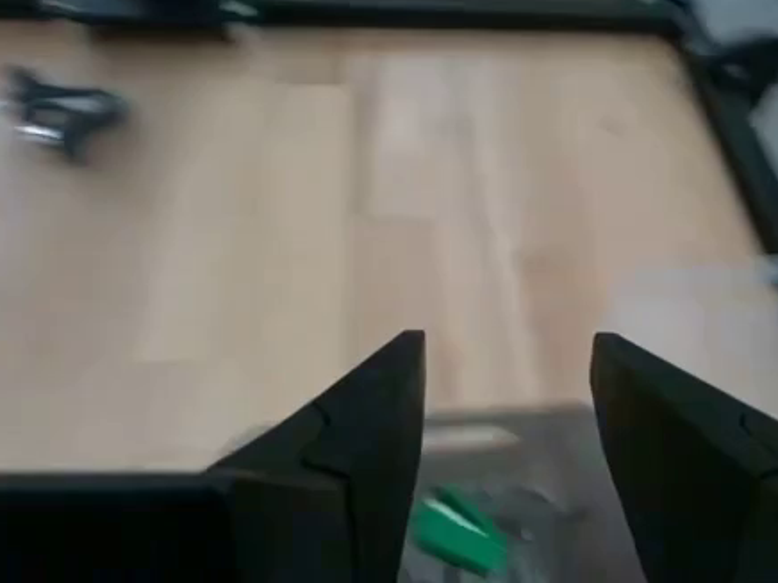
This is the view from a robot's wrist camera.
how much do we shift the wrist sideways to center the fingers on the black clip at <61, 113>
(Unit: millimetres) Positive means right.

-238

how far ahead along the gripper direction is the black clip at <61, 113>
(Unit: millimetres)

240

